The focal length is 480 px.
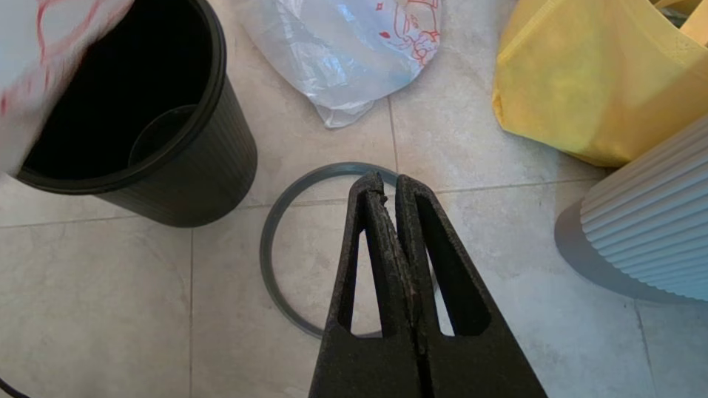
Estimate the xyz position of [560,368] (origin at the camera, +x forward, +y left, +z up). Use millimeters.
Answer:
(609, -272, -223)

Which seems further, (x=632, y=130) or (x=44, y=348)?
(x=44, y=348)

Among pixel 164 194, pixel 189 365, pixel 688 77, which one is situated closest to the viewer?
pixel 688 77

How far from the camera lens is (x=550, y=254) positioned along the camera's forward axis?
639 mm

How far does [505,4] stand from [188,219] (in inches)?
22.48

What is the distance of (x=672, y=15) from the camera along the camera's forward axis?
44.1cm

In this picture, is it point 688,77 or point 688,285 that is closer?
point 688,77

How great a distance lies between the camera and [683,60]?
0.39 metres

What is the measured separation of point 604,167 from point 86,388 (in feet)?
2.52

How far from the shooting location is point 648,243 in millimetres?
468

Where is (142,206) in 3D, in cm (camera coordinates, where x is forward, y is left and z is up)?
(51.5, 23.2, -0.8)

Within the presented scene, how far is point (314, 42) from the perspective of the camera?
0.61 meters

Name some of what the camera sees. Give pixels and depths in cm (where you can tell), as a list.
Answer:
- yellow fabric tote (606, 66): 49.7 cm
- full trash bag (339, 29): 61.0 cm
- bin (177, 132)

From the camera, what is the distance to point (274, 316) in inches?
24.66

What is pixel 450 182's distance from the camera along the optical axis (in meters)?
0.67

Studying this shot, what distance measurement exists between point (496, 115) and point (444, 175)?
0.377 feet

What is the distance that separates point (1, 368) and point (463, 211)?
65.8cm

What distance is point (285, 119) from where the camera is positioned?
0.69 metres
